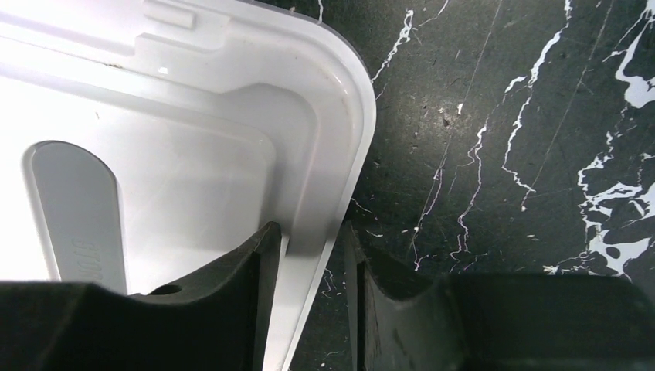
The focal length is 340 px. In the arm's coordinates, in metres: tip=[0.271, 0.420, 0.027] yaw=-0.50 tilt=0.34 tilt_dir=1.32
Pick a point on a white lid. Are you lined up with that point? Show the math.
White lid: pixel (210, 93)
Going straight down, the gripper lands at: (310, 227)
Gap right in the picture ≈ -0.034 m
Gap up in the picture ≈ 0.060 m
Picture right, in the arm's axes = (cos(yaw), sin(yaw)) = (cos(-0.50), sin(-0.50)) = (0.878, -0.479)
Picture up, in the arm's axes = (-sin(yaw), cos(yaw)) = (0.479, 0.878)
Move = gap right × picture right + gap up × picture up = -0.034 × (0.878, -0.479) + 0.060 × (0.479, 0.878) = (-0.001, 0.069) m
Target = tip + move = (0.271, 0.420) + (-0.001, 0.069) = (0.270, 0.489) m
Distance to move = √((-0.001)² + 0.069²) = 0.069 m
Lined up (within 0.02 m)? 0.069 ≥ 0.02, so no
